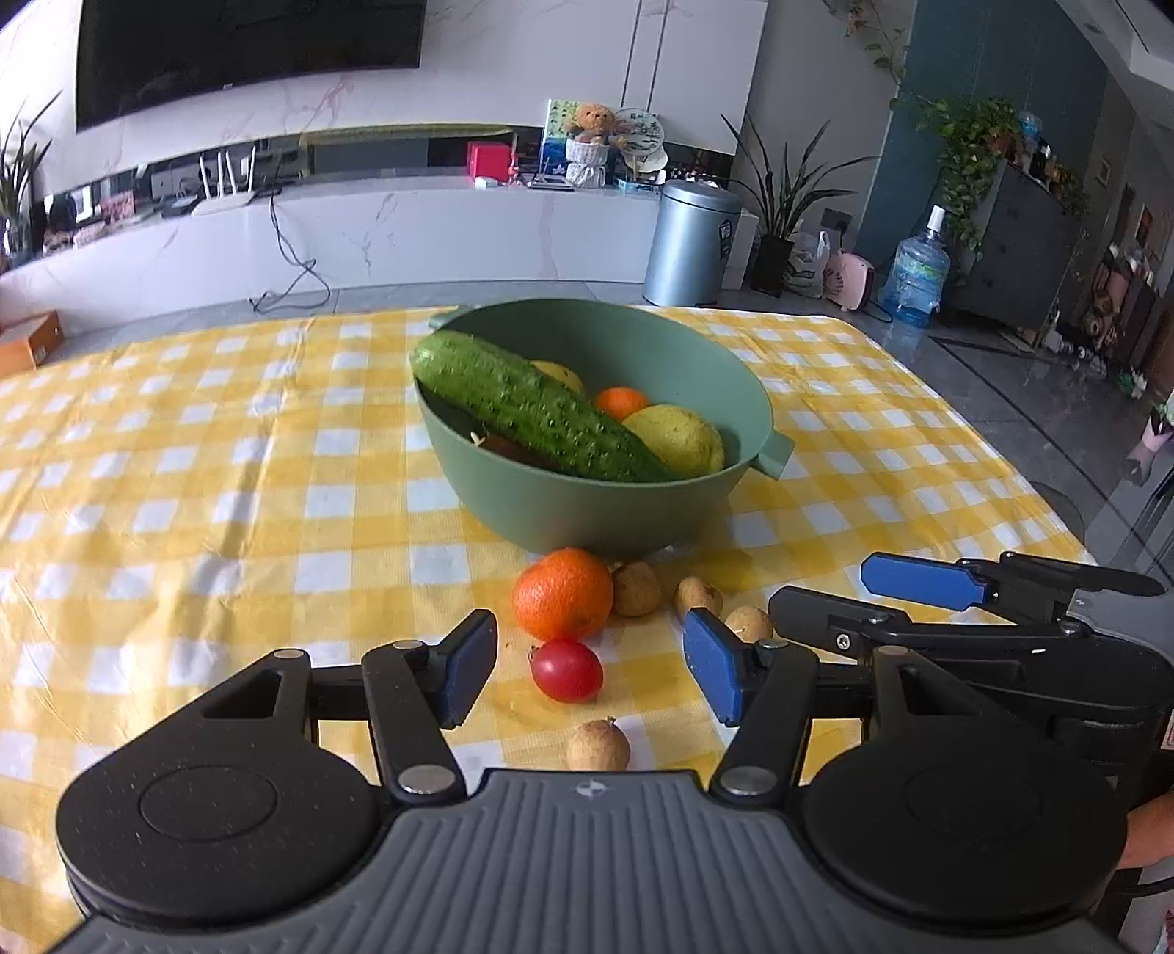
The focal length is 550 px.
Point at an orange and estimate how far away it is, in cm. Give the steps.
Pixel: (560, 594)
Endpoints: (512, 599), (612, 590)
Apparent span = sqrt((612 - 512)**2 + (599 - 590)**2) = 100 px
Physical span ~ 4.4 cm
Depth = focal length * physical span / apparent span = 550 * 4.4 / 100 = 24.2 cm
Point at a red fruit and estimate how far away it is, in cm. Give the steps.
Pixel: (564, 667)
Endpoints: (531, 671), (603, 671)
Apparent span = 603 - 531 = 72 px
Physical span ~ 3.0 cm
Depth = focal length * physical span / apparent span = 550 * 3.0 / 72 = 22.9 cm
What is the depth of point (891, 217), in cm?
210.3
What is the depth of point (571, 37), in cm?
133.3
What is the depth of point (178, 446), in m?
0.309
